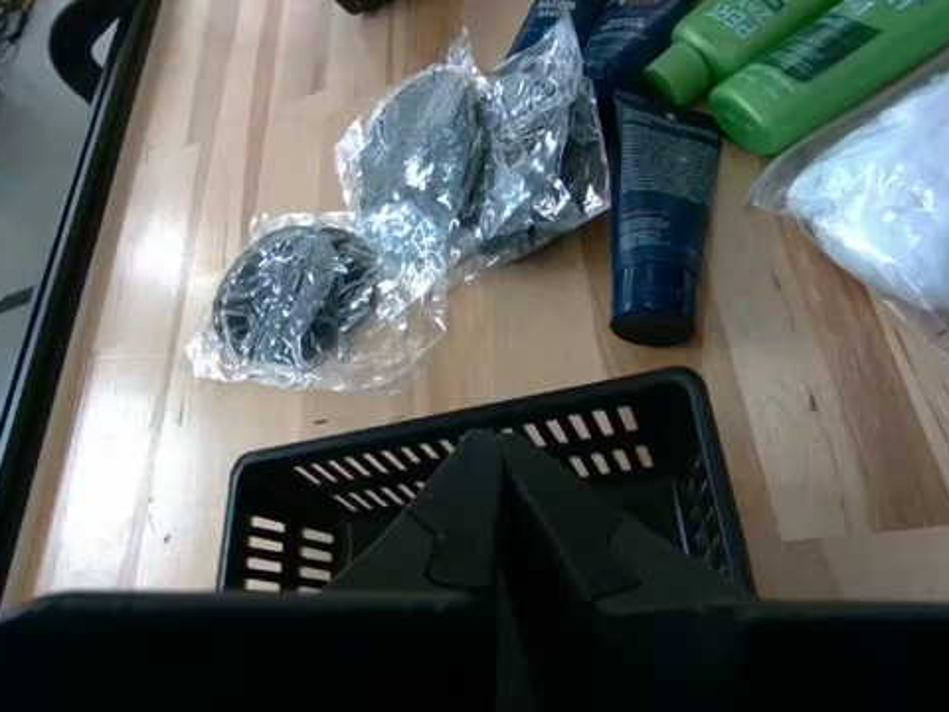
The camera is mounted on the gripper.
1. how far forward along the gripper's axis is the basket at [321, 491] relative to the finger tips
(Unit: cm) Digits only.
10.7
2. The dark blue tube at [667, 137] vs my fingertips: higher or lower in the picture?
higher
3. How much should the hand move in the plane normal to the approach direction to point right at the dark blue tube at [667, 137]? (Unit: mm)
right: 75, then up: 53
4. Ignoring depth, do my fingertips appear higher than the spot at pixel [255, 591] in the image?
yes
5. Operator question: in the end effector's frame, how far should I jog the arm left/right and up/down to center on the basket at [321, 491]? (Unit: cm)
left: 5.3, then down: 6.9
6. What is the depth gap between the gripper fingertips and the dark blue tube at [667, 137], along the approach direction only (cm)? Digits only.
15.7
